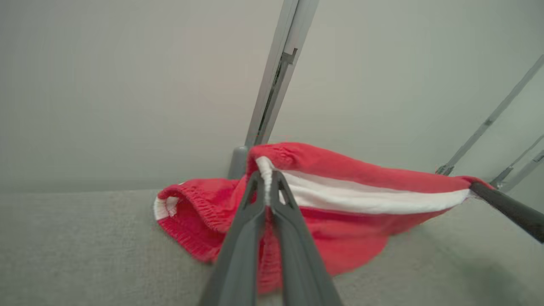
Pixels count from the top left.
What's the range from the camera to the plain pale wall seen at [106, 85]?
about 0.283 m
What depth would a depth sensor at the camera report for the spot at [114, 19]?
about 0.241 m
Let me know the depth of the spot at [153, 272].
about 0.179 m
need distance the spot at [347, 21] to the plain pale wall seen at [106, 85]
about 0.388 m
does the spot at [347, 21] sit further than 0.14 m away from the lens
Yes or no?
yes
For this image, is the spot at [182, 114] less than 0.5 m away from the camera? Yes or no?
yes
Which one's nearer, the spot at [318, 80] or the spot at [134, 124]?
the spot at [134, 124]
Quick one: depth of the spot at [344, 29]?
about 0.360 m
